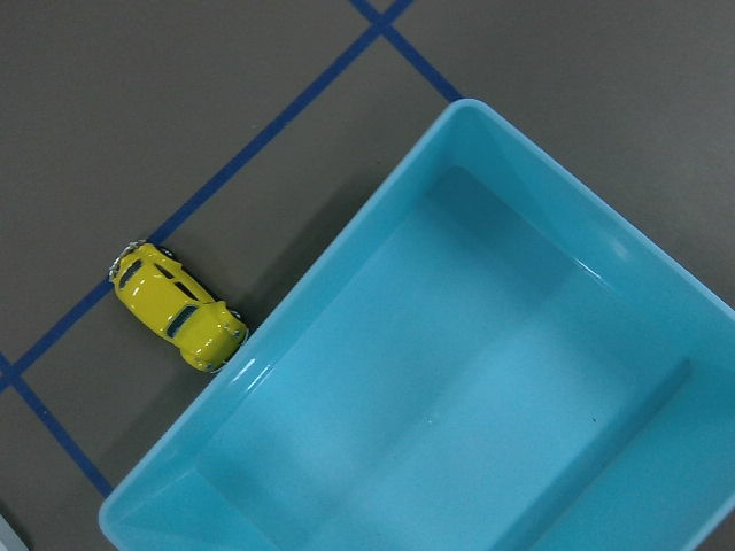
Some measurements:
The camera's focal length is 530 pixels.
Judging by eye, the spot at pixel (340, 330) is 39 cm from the camera.
From the viewpoint of this photo, the spot at pixel (455, 294) is 38 cm away.
Seen from the camera, the spot at pixel (76, 375) lies at a depth of 41 cm.
The straight-line distance between the spot at pixel (273, 305) and the spot at pixel (455, 294) is 14 cm.
From the spot at pixel (109, 132) to the spot at pixel (430, 445) it is 34 cm.
The direct distance between the spot at pixel (76, 375) and the spot at pixel (504, 413) works out to 33 cm.
